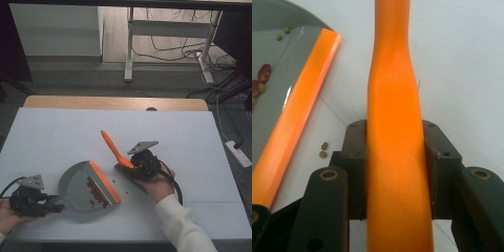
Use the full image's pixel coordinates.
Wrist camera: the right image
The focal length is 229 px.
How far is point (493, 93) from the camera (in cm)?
17.8
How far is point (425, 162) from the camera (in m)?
0.084
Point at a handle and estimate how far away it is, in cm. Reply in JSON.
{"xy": [395, 105], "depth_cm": 9.7}
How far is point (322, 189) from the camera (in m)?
0.064
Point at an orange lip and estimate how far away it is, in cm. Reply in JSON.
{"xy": [295, 114], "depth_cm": 15.5}
